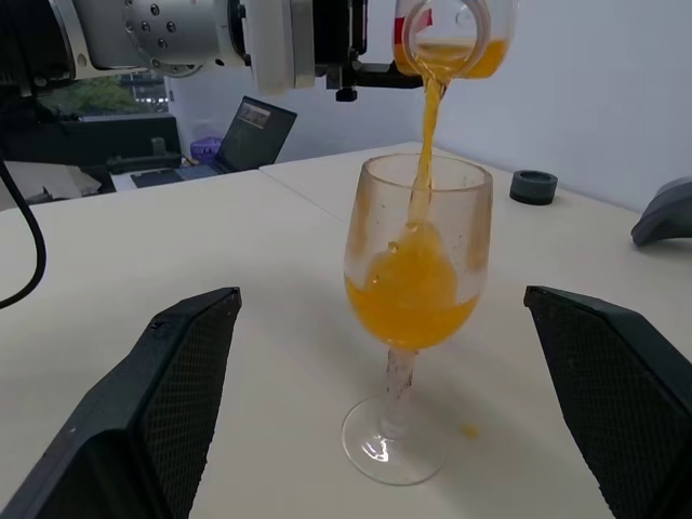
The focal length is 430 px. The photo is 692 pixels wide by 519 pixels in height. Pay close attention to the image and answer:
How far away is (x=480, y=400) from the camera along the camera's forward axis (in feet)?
0.95

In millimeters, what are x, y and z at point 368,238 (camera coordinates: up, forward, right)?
(10, 190, 12)

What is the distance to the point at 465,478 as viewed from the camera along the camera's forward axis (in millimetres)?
240

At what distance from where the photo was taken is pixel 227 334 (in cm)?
9.4

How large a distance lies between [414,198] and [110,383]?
134mm

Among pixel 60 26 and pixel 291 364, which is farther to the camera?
pixel 291 364

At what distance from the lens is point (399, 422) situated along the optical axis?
261mm

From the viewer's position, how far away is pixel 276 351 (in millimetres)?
329

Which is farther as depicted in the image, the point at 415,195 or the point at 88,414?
the point at 415,195

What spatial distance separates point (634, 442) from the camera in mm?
66

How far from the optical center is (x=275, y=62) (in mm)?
214

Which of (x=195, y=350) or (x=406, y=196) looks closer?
(x=195, y=350)

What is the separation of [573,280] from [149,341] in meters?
0.45

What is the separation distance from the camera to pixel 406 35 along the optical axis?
175mm

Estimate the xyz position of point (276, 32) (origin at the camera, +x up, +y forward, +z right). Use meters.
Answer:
(0.111, 0.206, -0.031)

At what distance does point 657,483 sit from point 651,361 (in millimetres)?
17

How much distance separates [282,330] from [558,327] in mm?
282

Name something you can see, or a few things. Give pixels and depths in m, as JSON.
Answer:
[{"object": "small orange drop", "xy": [470, 431], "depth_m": 0.268}]
